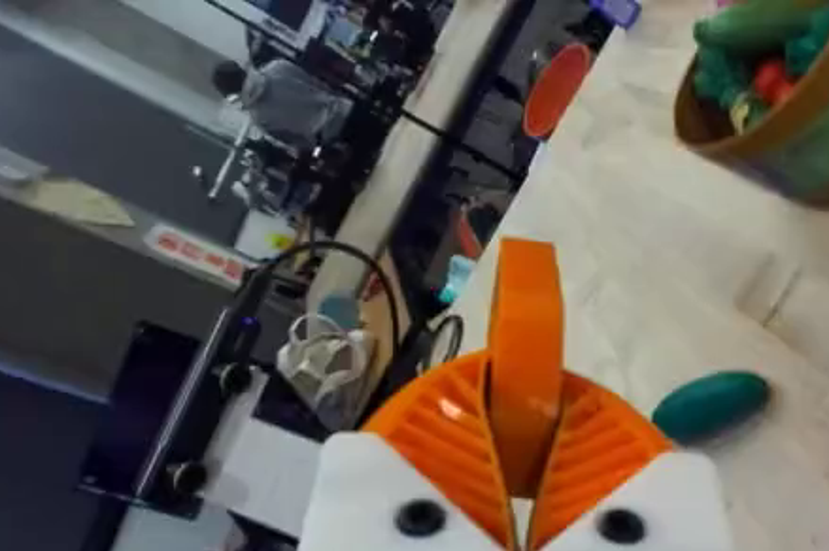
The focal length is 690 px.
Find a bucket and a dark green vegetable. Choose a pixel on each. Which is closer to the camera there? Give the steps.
Bucket: at (812, 85), depth: about 37.1 cm
Dark green vegetable: at (712, 400), depth: about 43.4 cm
Comparison: 37.1 < 43.4
Closer to the camera: bucket
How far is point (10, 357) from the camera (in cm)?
302.9
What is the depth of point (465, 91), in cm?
208.3
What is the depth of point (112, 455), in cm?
191.5
